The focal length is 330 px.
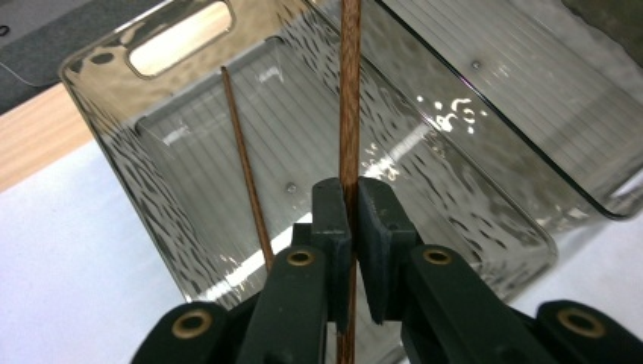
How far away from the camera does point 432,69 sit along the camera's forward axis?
200 millimetres

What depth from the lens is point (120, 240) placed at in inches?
9.51

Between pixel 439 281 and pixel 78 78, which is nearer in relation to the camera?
pixel 439 281

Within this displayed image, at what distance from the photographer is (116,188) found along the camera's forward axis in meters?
0.255

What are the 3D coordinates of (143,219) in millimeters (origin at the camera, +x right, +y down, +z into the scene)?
(-90, 19, 165)

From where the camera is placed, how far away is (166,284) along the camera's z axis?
0.754 ft

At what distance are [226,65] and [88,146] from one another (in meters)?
0.132

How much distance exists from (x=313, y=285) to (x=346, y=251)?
1.5 centimetres

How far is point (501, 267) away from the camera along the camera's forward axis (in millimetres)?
195

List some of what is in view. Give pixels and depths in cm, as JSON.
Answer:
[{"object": "brown chopstick", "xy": [349, 114], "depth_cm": 8.5}]

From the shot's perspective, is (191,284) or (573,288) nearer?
(191,284)

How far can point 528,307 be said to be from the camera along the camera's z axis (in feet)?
0.704

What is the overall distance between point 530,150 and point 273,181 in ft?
0.544

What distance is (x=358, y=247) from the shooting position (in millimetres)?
91

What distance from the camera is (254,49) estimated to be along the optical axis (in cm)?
29.2

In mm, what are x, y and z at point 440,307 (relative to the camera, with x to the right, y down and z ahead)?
(20, 21, 56)

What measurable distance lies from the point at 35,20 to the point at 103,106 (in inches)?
47.20

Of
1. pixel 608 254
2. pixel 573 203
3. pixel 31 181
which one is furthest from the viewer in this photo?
pixel 31 181
